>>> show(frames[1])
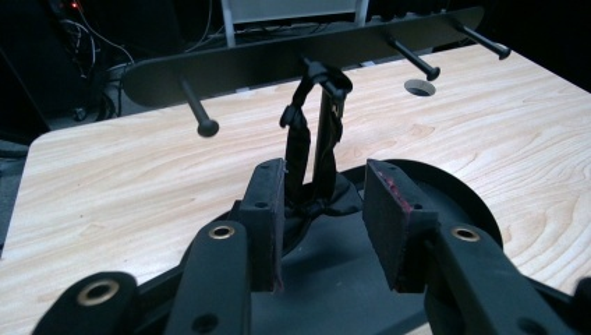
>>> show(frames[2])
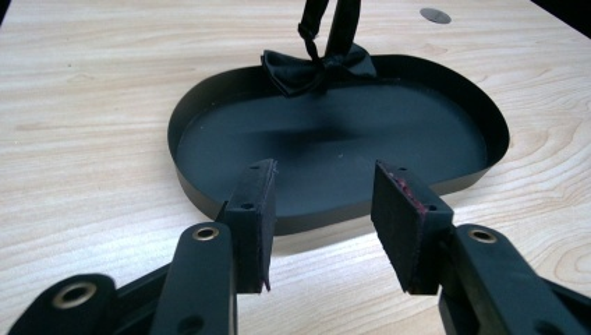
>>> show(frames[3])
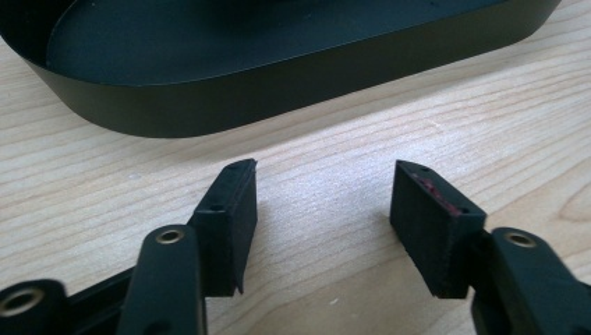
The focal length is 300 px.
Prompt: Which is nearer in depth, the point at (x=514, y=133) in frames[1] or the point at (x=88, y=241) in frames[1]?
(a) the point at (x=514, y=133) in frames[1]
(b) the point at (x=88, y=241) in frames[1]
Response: b

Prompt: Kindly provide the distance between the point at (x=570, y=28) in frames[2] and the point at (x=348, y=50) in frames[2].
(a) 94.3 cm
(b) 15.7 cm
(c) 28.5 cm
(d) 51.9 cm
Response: d

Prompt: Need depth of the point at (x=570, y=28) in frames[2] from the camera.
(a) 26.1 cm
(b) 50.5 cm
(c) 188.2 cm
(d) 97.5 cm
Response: b

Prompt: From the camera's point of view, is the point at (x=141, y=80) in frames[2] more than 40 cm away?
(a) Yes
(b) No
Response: b

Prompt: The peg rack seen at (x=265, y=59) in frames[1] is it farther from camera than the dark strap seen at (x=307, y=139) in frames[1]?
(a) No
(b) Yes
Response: a

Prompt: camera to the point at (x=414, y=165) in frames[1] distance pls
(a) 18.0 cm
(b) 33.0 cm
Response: b

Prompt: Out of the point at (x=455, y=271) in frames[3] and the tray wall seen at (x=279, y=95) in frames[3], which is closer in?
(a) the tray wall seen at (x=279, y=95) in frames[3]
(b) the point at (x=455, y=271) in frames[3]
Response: b

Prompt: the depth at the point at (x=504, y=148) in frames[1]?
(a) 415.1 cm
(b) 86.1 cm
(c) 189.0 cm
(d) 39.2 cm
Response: d

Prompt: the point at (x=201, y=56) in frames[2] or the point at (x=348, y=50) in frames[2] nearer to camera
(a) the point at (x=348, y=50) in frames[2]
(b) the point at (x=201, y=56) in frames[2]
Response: a

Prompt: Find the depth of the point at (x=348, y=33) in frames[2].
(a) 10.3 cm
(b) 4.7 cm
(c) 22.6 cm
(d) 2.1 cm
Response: c

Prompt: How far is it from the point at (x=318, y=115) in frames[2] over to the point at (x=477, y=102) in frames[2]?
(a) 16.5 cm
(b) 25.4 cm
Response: a

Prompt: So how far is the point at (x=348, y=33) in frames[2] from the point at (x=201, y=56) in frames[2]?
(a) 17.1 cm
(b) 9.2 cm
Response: a

